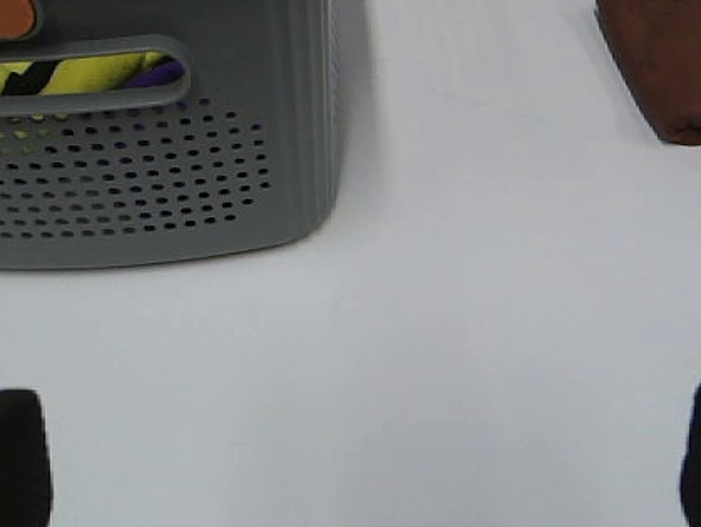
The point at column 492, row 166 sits 47 centimetres from the camera.
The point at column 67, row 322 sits 42 centimetres from the camera.
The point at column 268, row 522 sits 36 centimetres from the camera.
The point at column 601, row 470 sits 36 centimetres from the camera.
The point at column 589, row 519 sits 35 centimetres from the camera.
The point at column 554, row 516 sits 35 centimetres from the camera.
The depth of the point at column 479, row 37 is 54 centimetres.
